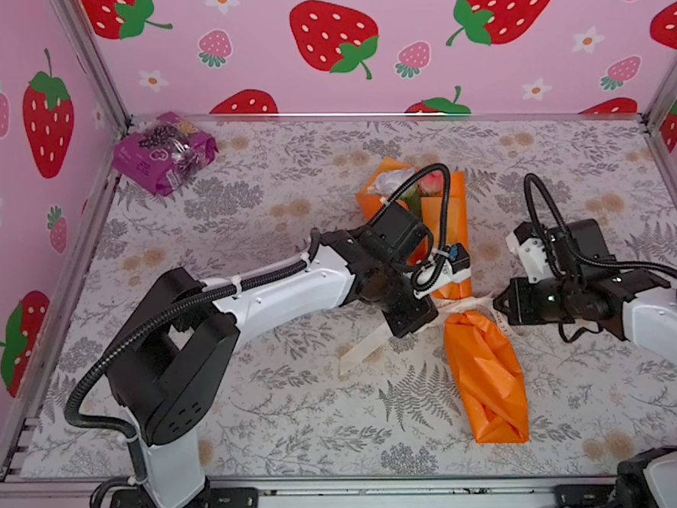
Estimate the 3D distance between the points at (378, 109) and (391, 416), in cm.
66.8
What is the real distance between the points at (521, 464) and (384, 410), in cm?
20.8
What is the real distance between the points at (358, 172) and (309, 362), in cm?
40.5
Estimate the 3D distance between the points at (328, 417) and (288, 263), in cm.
37.7
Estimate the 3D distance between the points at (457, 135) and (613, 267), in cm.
56.2
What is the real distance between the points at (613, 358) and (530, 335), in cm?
13.3
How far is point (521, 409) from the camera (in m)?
0.82
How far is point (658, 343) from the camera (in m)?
0.59
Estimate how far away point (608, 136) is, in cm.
121.8
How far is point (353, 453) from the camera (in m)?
0.81
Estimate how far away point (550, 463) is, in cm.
80.1
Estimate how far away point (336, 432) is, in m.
0.83
